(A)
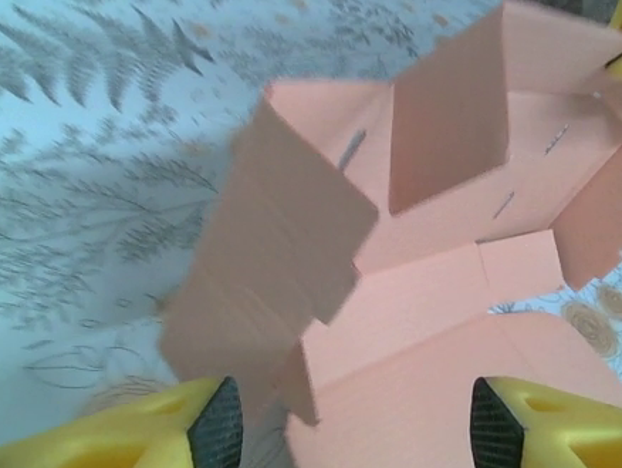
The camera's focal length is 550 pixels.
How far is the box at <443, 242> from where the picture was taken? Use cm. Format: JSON {"answer_cm": 26.5}
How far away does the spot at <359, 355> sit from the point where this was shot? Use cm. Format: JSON {"answer_cm": 24.3}
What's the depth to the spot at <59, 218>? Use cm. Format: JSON {"answer_cm": 25.0}
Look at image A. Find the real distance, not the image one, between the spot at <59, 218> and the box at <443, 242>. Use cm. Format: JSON {"answer_cm": 17.6}
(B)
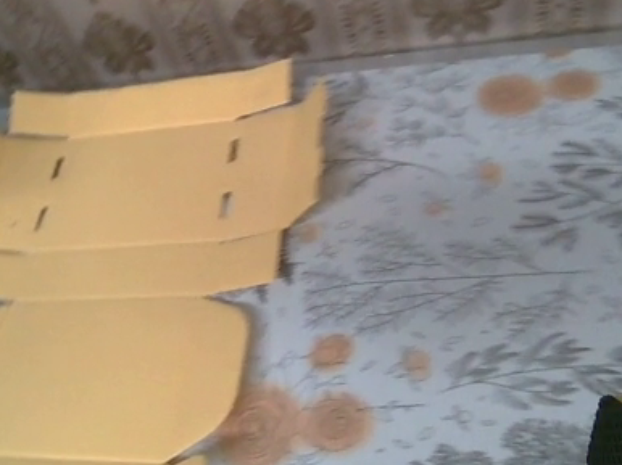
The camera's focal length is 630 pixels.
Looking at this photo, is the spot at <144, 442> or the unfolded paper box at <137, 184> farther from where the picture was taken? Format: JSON {"answer": "unfolded paper box at <137, 184>"}
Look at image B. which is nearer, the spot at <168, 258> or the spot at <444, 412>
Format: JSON {"answer": "spot at <444, 412>"}
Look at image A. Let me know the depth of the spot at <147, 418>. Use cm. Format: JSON {"answer_cm": 7.8}
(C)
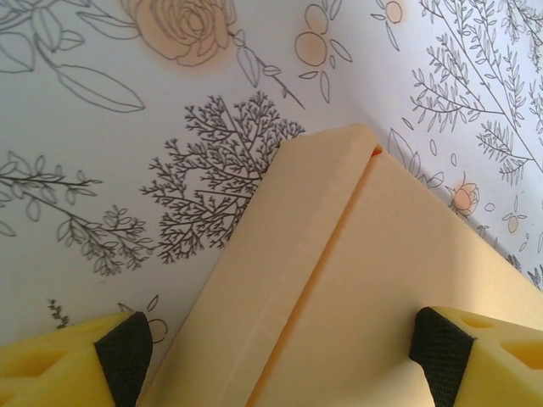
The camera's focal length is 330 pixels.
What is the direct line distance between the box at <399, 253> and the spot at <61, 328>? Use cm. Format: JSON {"answer_cm": 9.1}
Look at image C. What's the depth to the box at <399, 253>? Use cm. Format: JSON {"answer_cm": 9.0}
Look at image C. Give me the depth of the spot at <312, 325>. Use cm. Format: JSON {"answer_cm": 7.7}
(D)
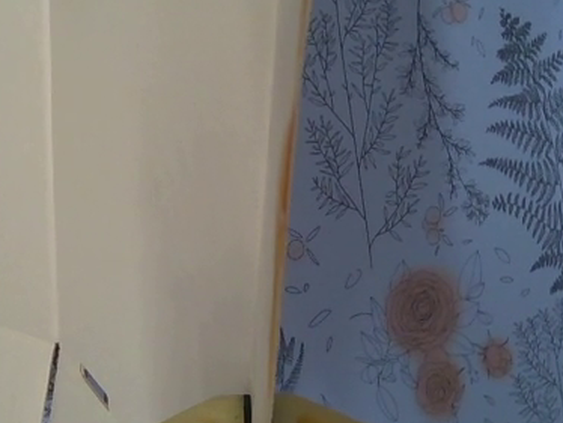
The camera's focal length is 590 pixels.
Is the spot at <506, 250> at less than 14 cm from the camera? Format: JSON {"answer": false}
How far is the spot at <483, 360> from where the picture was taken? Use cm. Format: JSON {"answer_cm": 31.8}
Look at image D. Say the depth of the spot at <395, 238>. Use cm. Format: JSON {"answer_cm": 29.4}
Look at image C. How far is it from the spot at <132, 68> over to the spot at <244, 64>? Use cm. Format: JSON {"answer_cm": 3.2}
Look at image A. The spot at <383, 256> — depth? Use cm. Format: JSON {"answer_cm": 24.3}
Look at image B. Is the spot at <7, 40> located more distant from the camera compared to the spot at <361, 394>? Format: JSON {"answer": true}
